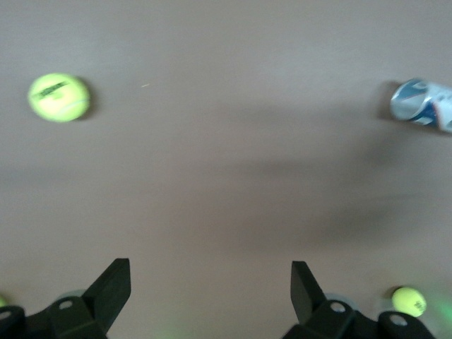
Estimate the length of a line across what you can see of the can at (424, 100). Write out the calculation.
Physical size ≈ 7.6 cm
Endpoints: (419, 124), (429, 82)
Apparent size = sqrt((429 - 419)^2 + (124 - 82)^2) = 43 px
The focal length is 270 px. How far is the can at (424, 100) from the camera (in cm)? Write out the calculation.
Distance = focal length * physical size / apparent size = 270 * 7.6 / 43 = 47.7 cm
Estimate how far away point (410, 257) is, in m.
0.68
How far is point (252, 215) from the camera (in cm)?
56.1
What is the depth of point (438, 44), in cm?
53.0
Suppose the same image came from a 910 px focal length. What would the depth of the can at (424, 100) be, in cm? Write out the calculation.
Distance = focal length * physical size / apparent size = 910 * 7.6 / 43 = 160.8 cm
